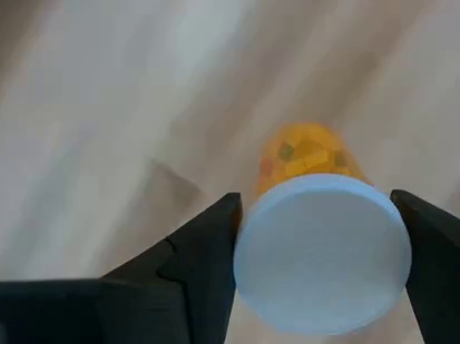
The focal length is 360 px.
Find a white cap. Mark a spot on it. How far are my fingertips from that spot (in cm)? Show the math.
Where the fingertips would meet: at (313, 210), depth ~ 11.0 cm
White cap: at (324, 253), depth ~ 8.5 cm
Ahead = object depth - fingertip depth = 8.5 - 11.0 = -2.5 cm
Right of the fingertips ~ 0.1 cm
Down from the fingertips ~ 0.6 cm
Distance = sqrt(ahead**2 + right**2 + down**2) = sqrt((-2.5)**2 + 0.1**2 + 0.6**2) = 2.6 cm
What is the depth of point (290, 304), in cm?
8.9
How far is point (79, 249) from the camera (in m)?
0.233
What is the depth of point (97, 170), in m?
0.221
